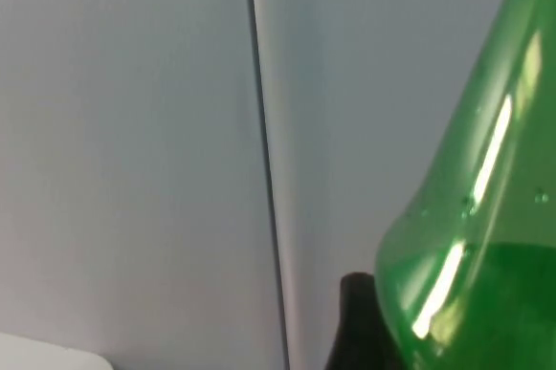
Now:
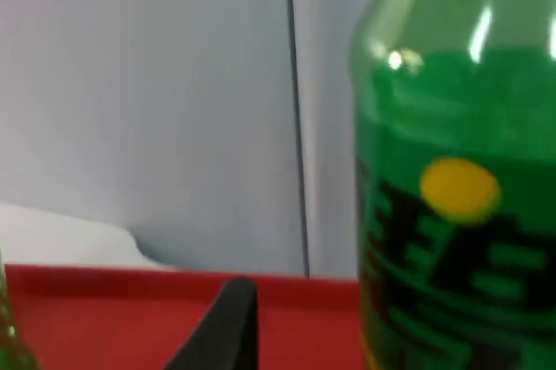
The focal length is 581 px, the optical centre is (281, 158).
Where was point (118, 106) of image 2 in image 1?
[100, 231]
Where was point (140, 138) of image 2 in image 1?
[121, 262]
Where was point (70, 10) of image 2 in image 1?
[55, 140]
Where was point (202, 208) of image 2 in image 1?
[183, 333]
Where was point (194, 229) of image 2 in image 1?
[176, 355]
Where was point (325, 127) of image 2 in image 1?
[304, 254]
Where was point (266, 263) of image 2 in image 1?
out of view
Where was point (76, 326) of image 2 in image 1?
out of view
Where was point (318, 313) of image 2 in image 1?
out of view
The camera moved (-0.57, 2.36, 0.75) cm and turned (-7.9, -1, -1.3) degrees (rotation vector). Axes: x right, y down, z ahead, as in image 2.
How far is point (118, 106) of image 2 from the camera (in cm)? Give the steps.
Match in image 1: (100, 231)
Lens distortion: small
Without the rotation = (100, 231) rotated by (7.9, 1, 1.3) degrees = (112, 146)
Shift in y = 146 − 106 = 40 px
Pixels from centre = 146 − 158 = -12 px
Depth = (focal length × move down − pixels from centre × move ahead) / shift = (581 × 2.36 − (-12) × 0.75) / 40 = (1371.16 − (-9)) / 40 = 1380.16 / 40 = 34.5 cm
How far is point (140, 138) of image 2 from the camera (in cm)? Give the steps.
Match in image 1: (121, 262)
Lens distortion: small
Without the rotation = (121, 262) rotated by (7.9, 1, 1.3) degrees = (133, 177)
Shift in y = 177 − 138 = 39 px
Pixels from centre = 177 − 158 = 19 px
Depth = (focal length × move down − pixels from centre × move ahead) / shift = (581 × 2.36 − 19 × 0.75) / 39 = (1371.16 − 14.25) / 39 = 1356.91 / 39 = 34.8 cm
